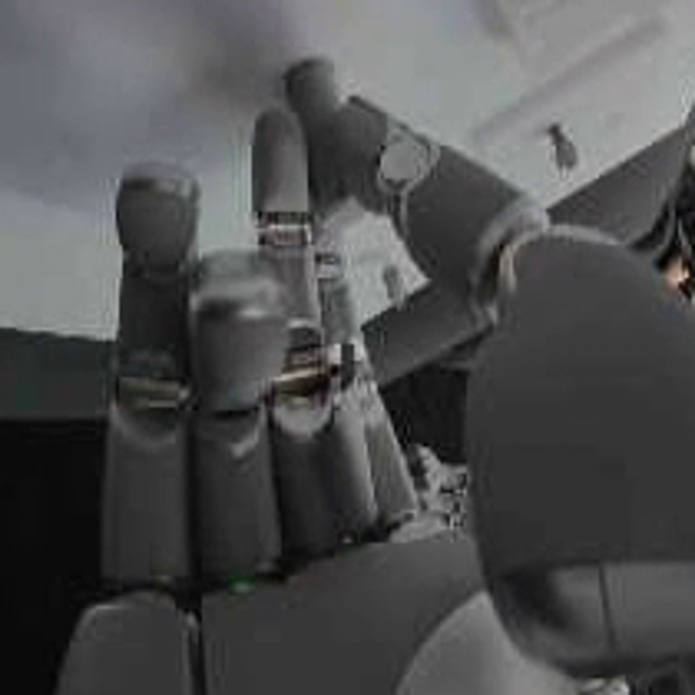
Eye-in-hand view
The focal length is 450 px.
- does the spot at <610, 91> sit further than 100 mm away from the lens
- yes
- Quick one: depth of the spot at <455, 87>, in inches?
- 6.6 in
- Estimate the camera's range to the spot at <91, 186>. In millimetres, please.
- 139 mm
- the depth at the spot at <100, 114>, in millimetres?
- 114 mm
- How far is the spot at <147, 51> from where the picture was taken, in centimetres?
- 10.3 cm
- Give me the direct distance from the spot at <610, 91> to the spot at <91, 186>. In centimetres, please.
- 24.5 cm
